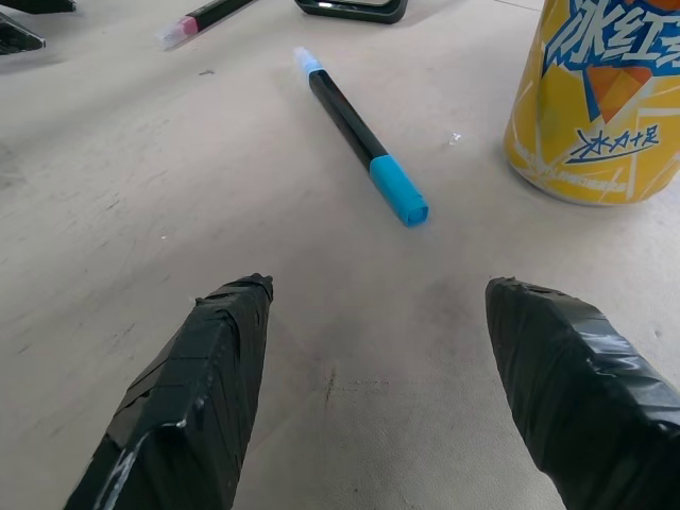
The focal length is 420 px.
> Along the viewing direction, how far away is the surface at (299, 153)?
176 mm
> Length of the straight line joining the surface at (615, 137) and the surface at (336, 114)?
108 mm
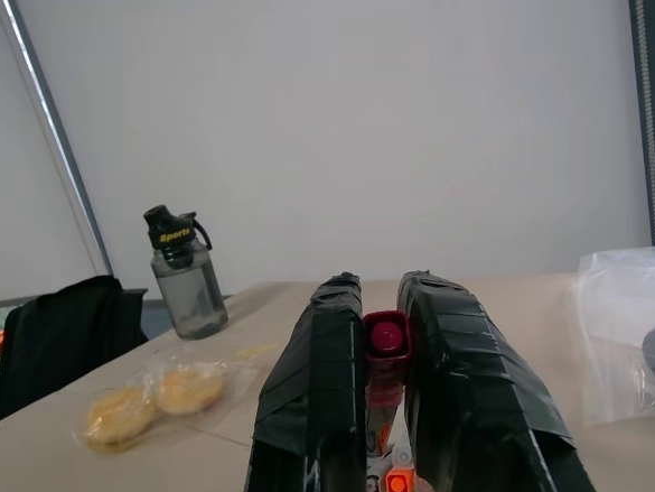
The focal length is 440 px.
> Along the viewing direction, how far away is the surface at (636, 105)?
537 mm
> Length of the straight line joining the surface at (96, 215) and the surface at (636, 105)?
1146 mm
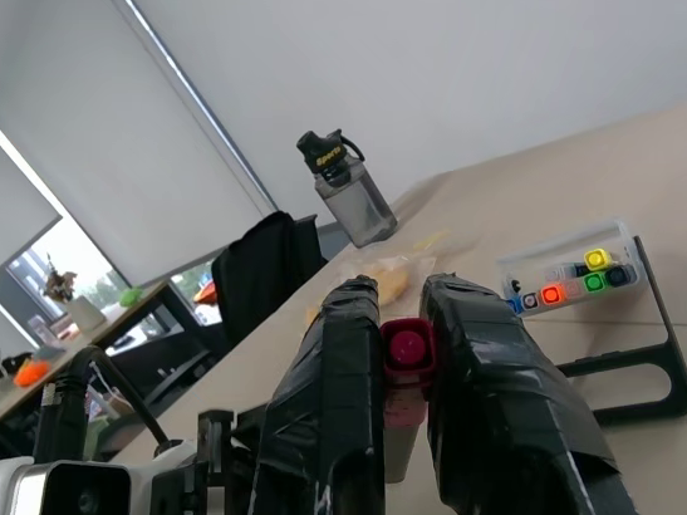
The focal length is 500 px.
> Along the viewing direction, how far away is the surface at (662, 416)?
239 mm
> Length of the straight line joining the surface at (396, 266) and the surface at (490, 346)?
454 mm
